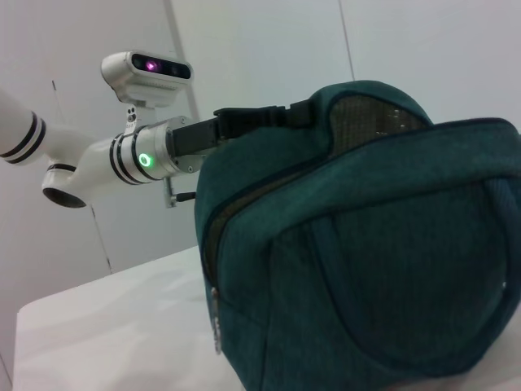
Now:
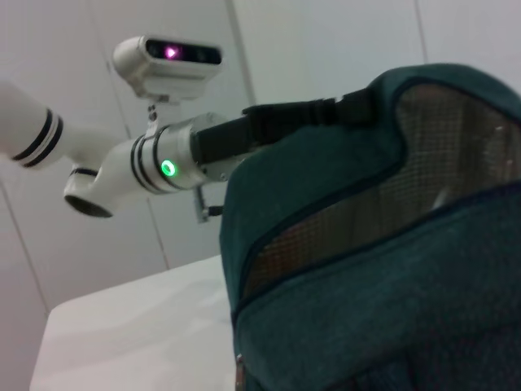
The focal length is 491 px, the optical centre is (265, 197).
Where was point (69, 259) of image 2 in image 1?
[14, 277]
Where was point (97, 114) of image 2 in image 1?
hidden
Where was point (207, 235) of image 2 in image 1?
[155, 248]
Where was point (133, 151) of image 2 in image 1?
[112, 147]
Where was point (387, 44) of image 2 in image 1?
[319, 63]
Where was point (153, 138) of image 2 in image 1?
[132, 135]
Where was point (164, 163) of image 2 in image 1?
[141, 156]
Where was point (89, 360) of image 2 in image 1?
[68, 341]
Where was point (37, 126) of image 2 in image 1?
[24, 128]
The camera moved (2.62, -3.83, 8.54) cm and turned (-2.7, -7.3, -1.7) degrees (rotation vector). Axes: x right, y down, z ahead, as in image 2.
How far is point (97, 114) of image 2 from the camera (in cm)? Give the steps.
In image 1: hidden, so can't triangulate
Depth ≈ 132.6 cm
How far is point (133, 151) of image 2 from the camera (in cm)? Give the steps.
In image 1: (112, 147)
Lens distortion: small
With the camera's turn undone = (112, 147) rotated by (2.7, 7.3, 1.7) degrees = (179, 122)
Parallax in x = 179 - 133 = 46 px
Pixels from centre = 179 - 265 = -86 px
Depth = (focal length * move right - pixels from centre * move ahead) / parallax = (491 * 2.62 - (-86) * 8.54) / 46 = (1286.42 - (-734.44)) / 46 = 2020.86 / 46 = 43.9 cm
